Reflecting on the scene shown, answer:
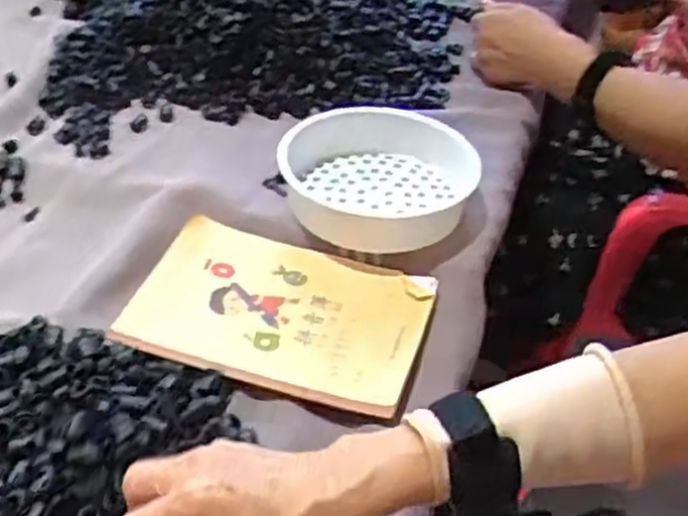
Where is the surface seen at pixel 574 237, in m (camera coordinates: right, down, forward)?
(0.248, -0.022, 0.858)

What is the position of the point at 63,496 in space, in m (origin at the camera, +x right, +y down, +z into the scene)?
(-0.154, 0.131, 0.426)

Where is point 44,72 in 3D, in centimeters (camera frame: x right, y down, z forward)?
(-30.7, -19.1, 80.1)

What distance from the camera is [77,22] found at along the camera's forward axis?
0.882 meters

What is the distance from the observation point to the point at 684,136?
2.528 feet

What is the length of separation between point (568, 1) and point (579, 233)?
17.60 inches

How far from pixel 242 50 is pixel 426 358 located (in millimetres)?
414

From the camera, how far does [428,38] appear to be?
0.997 meters

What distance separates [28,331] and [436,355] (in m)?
0.281

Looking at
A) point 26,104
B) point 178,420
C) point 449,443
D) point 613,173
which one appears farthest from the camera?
point 613,173

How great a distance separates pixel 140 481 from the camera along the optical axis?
1.361 feet

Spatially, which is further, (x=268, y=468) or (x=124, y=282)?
(x=124, y=282)

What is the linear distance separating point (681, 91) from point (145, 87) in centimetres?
52.0

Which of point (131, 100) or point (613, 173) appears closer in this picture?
point (131, 100)

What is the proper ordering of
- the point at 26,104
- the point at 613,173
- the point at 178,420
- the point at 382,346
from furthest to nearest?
1. the point at 613,173
2. the point at 26,104
3. the point at 382,346
4. the point at 178,420

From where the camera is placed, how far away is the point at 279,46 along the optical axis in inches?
32.61

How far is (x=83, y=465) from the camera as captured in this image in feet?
1.451

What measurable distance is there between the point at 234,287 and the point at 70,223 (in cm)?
17.0

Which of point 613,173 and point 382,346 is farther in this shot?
point 613,173

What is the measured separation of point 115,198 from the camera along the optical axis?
687 mm

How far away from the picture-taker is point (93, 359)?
520mm

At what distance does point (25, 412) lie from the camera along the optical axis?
1.514 ft

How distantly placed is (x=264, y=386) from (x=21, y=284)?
217mm
